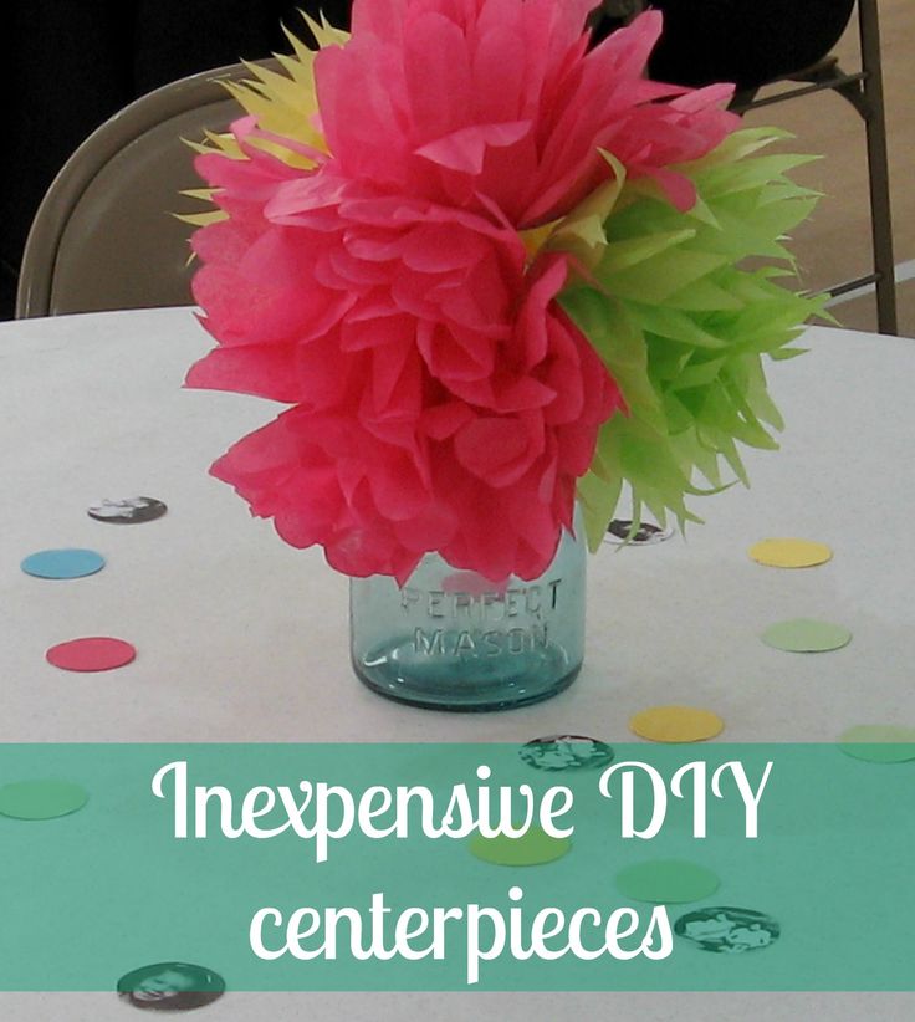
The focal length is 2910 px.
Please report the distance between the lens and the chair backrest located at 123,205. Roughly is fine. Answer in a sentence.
Its depth is about 2.0 m.
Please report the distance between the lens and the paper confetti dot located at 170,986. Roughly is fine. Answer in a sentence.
Its depth is about 1.0 m.
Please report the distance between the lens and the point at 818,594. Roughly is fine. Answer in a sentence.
Its depth is about 1.3 m.
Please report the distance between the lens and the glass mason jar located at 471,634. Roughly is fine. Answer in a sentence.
Its depth is about 1.3 m.
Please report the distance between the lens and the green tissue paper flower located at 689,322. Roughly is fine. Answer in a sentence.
Its depth is about 1.2 m.
